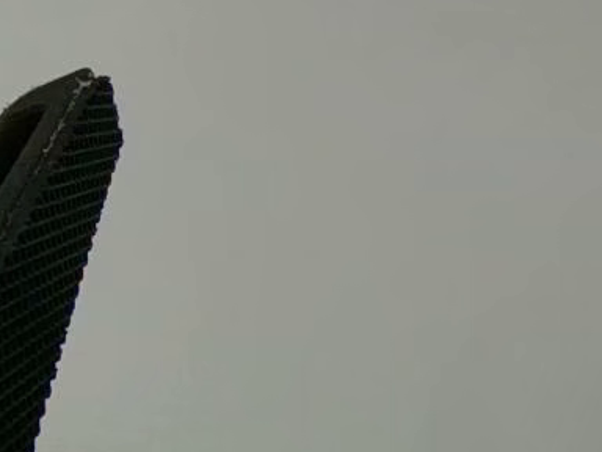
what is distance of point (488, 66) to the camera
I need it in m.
It's 0.366 metres away.
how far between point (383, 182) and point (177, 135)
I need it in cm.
That's roughly 7.2 centimetres.
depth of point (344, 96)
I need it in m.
0.357 metres, roughly.
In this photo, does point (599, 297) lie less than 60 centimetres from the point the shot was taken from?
yes
